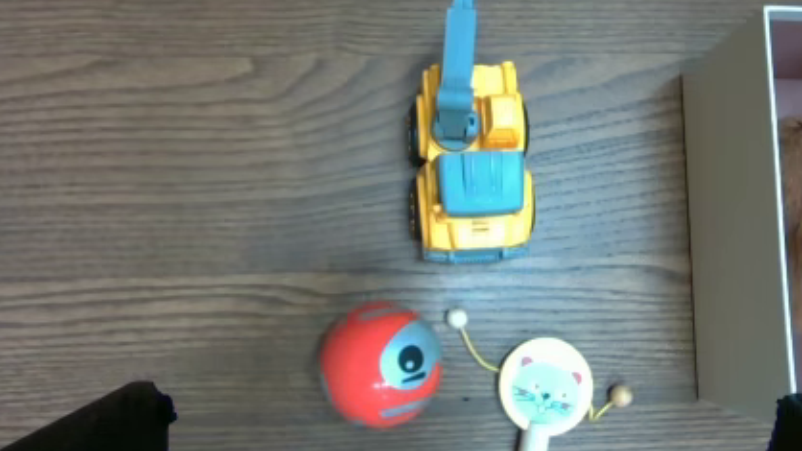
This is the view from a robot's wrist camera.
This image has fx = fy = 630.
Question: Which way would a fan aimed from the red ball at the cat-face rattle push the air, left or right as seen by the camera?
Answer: Right

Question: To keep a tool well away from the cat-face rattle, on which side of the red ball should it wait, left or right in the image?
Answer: Left

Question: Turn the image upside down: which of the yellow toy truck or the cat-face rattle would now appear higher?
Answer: The cat-face rattle

